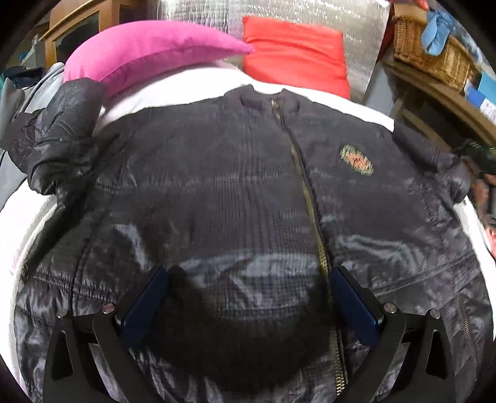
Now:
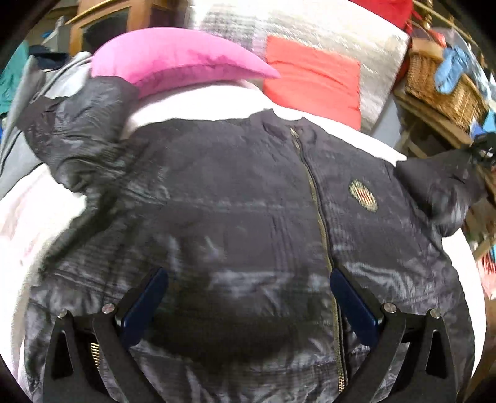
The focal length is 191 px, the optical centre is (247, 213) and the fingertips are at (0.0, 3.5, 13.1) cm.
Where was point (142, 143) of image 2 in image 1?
[109, 136]
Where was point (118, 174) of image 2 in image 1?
[85, 169]
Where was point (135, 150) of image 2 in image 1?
[100, 144]
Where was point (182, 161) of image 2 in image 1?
[151, 147]
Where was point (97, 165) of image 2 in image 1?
[64, 164]
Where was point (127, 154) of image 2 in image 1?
[92, 149]
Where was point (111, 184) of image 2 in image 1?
[79, 181]
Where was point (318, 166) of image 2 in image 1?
[302, 133]
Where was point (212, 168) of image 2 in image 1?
[183, 148]
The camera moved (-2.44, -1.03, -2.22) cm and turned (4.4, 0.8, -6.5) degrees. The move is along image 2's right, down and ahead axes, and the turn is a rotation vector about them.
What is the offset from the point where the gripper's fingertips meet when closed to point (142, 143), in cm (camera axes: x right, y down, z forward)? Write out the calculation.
Same point in image 1: (109, 136)
Lens distortion: too large to triangulate
Estimated depth ≈ 19.7 cm
Right of the camera ≈ -12.8 cm
Down from the camera ≈ -8.5 cm
Offset = (right, down, depth) − fingertips = (-12.8, -8.5, 19.7) − (0.0, 3.5, 13.1) = (-12.8, -12.0, 6.6) cm
Between the fingers? no
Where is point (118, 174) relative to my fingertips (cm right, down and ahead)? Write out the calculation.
Same point in image 1: (85, 169)
Lens distortion: too large to triangulate
Estimated depth ≈ 15.7 cm
Right of the camera ≈ -13.0 cm
Down from the camera ≈ -3.9 cm
Offset = (right, down, depth) − fingertips = (-13.0, -3.9, 15.7) − (0.0, 3.5, 13.1) = (-13.0, -7.4, 2.6) cm
Between the fingers? no
